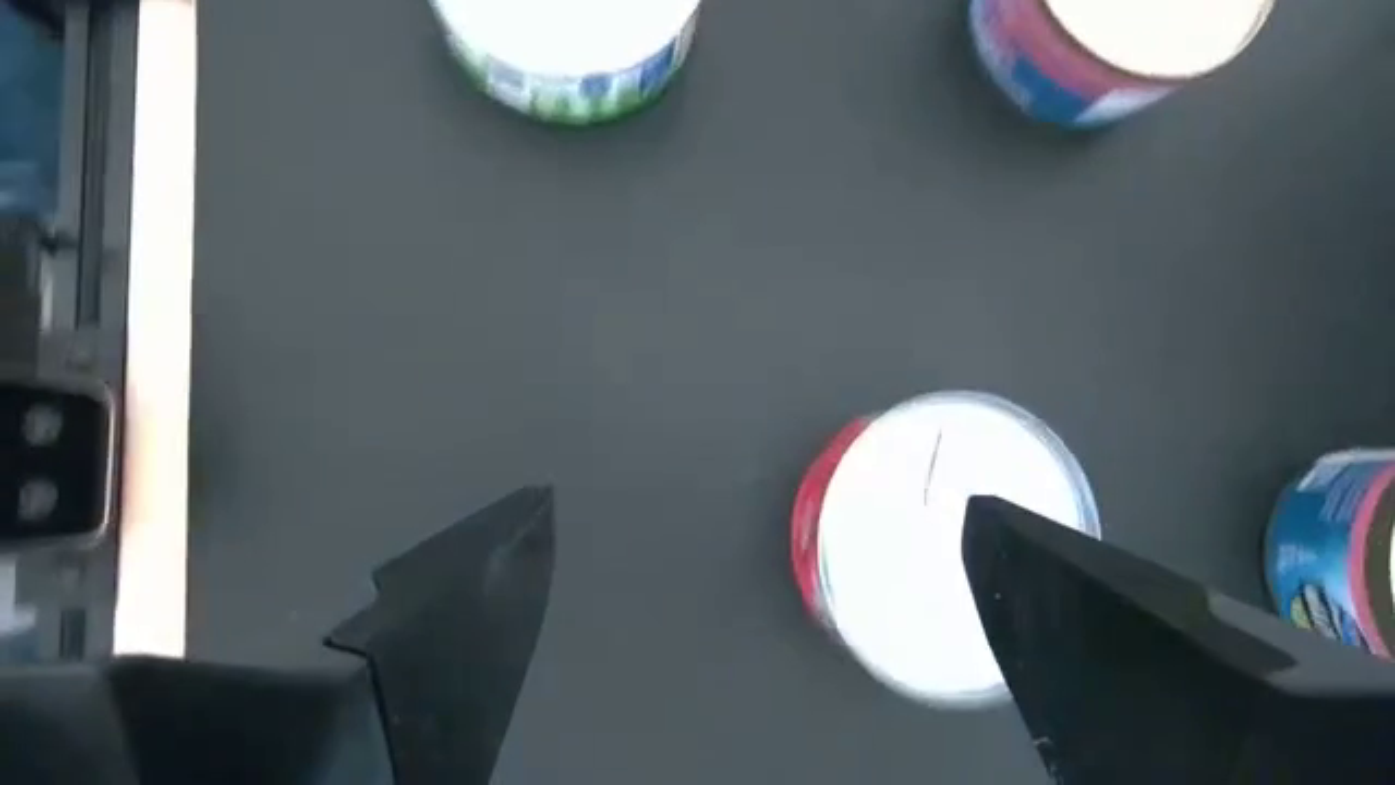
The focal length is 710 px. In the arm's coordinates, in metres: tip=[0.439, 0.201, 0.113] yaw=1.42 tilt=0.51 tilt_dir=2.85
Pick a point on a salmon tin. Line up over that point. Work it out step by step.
Salmon tin: pixel (1086, 57)
Where the gripper would land: (705, 509)
Gap right in the image ≈ 0.115 m
Gap up in the image ≈ 0.138 m
Image right, in the arm's axes = (cos(yaw), sin(yaw)) = (cos(1.42), sin(1.42)) = (0.150, 0.989)
Image up, in the arm's axes = (-sin(yaw), cos(yaw)) = (-0.989, 0.150)
Move = gap right × image right + gap up × image up = 0.115 × (0.150, 0.989) + 0.138 × (-0.989, 0.150) = (-0.119, 0.134) m
New position = tip + move = (0.439, 0.201) + (-0.119, 0.134) = (0.320, 0.335) m
Length of the move = √((-0.119)² + 0.134²) = 0.179 m
Lined up before moving (within 0.02 m)? 0.179 ≥ 0.02, so no
